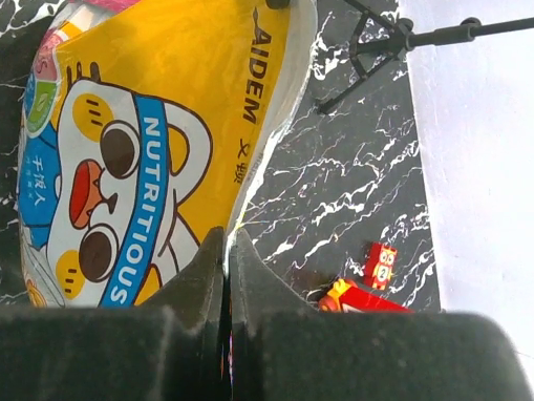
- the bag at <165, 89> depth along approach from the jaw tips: 5.0 cm
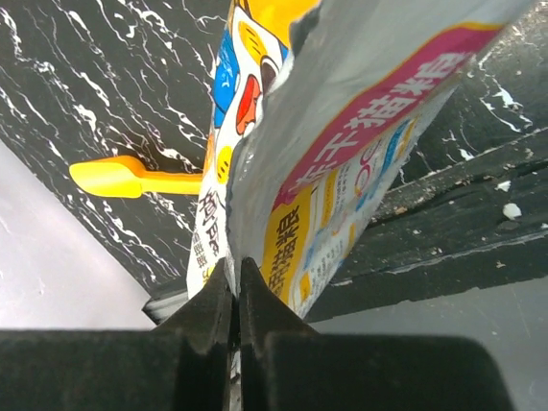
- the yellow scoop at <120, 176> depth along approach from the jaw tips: 28.9 cm
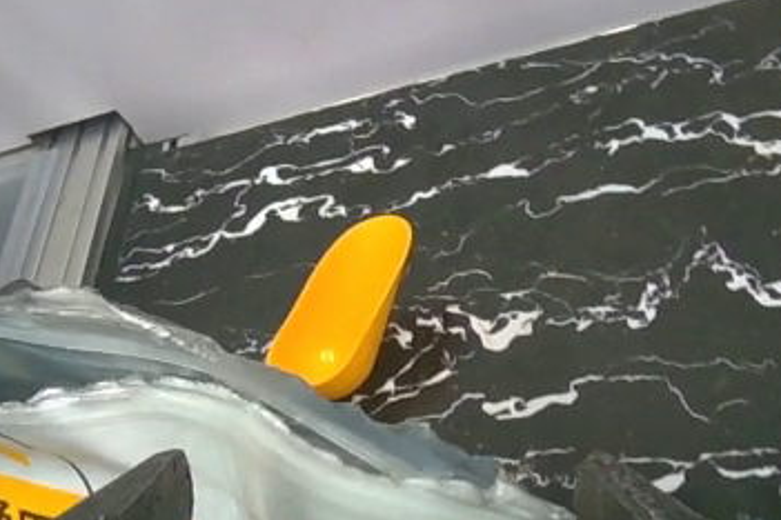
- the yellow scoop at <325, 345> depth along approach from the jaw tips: 24.2 cm
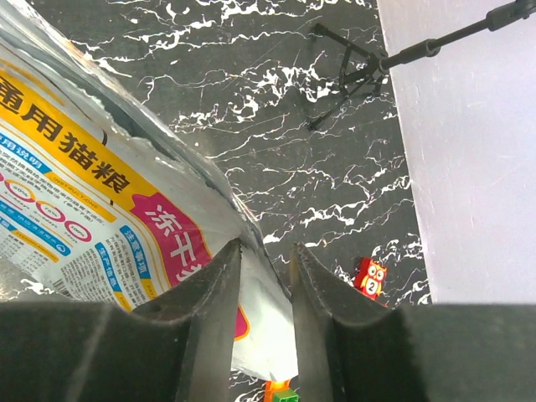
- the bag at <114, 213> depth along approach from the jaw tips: 2.9 cm
